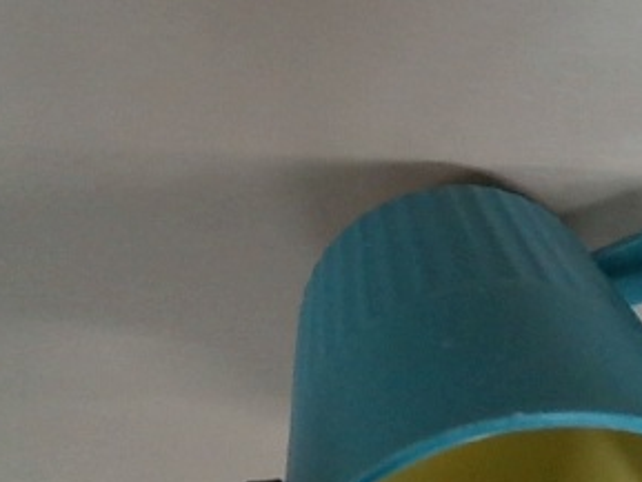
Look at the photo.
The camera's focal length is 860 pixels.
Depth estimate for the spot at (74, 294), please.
237 millimeters

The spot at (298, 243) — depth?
225 millimeters

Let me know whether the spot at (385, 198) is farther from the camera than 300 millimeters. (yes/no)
no

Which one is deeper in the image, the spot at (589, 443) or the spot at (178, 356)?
the spot at (178, 356)

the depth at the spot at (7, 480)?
273 millimeters

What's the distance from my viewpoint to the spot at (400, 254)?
186 millimeters

